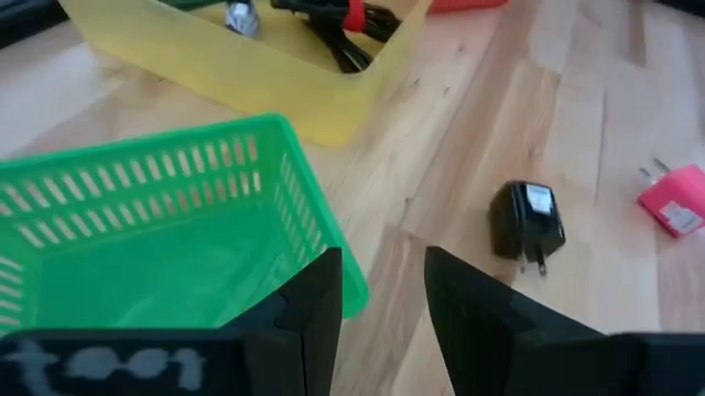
What distance is the green basket from the camera at, in inches? Reply in plain English.
7.8 in, roughly.
What width must the gripper clear to close on the black charger at pixel (527,232), in inches? Reply in plain English.
Close to 1.9 in.
